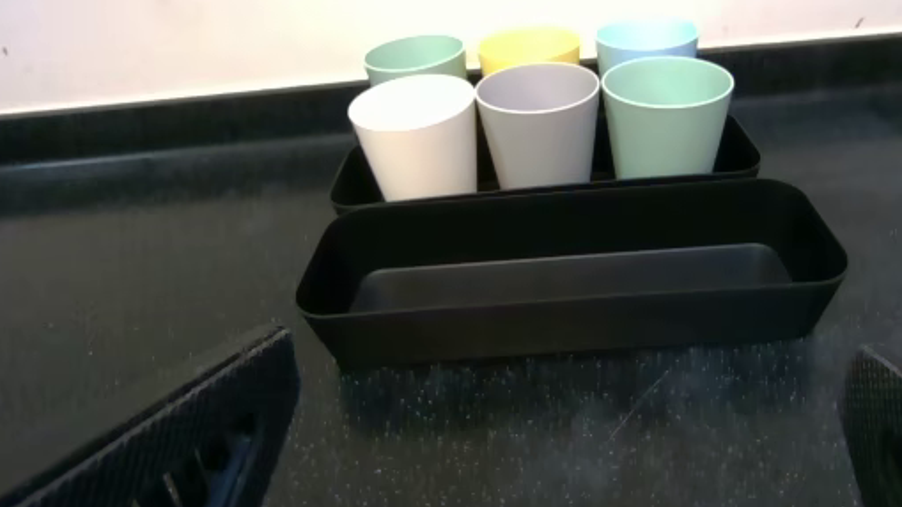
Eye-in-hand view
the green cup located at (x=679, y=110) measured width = 67 mm.
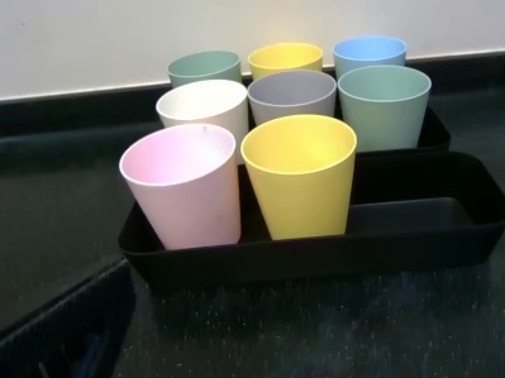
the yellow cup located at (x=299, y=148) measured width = 64 mm.
